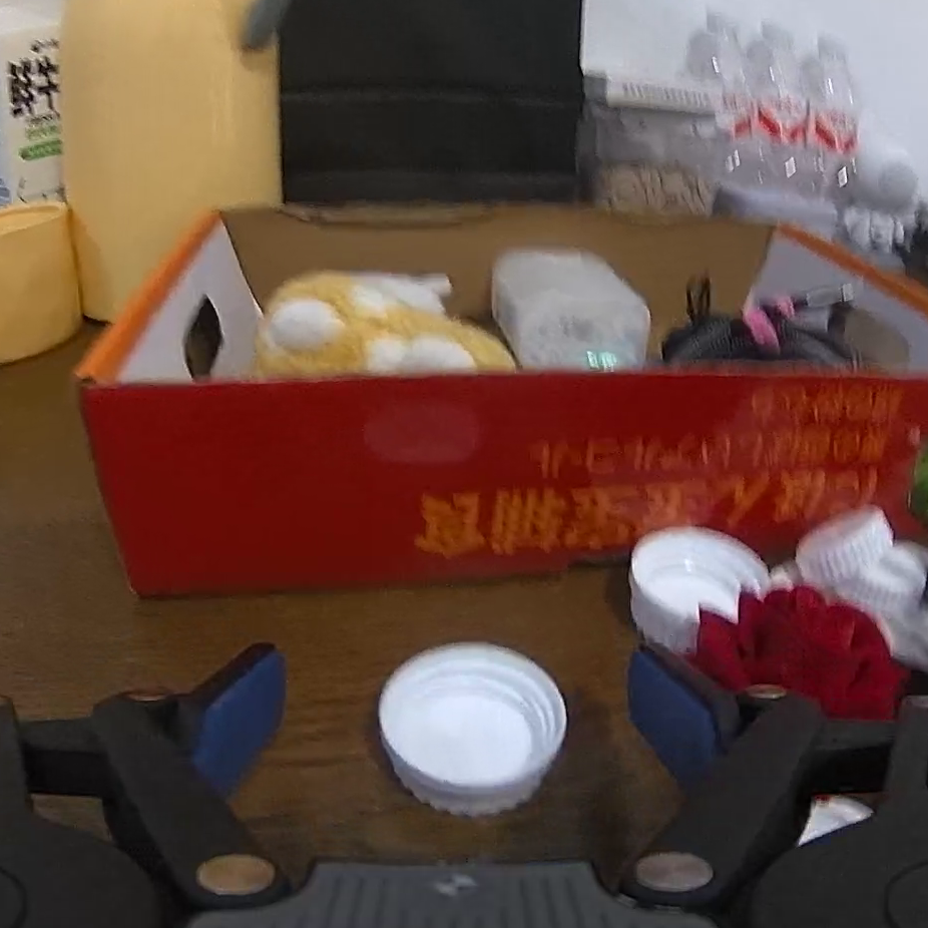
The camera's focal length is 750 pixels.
1. Were the wrist camera rolled upside down about its lens axis, would the yellow plush toy show up to the right or left of the yellow thermos?
left
2. Suppose scene points in front of the lens get negative z values. Which object's z is the maximum of the two, the white bottle cap @ (473, 741) or the yellow thermos?
the white bottle cap
3. To widen the gap between the white bottle cap @ (473, 741) and the yellow thermos by nudging only the yellow thermos, which side of the yellow thermos do you touch, left or right, in the camera's view?
right
4. If a horizontal line sweeps up the photo from its bottom edge, which would it touch first, the yellow thermos or the yellow plush toy?
the yellow plush toy
5. With image rows numbered from the top starting at zero, is the row number of the yellow thermos smaller than that of the yellow plush toy?
yes
6. Would a student be correct in claiming the camera is closer to the white bottle cap @ (473, 741) than to the yellow thermos?
yes
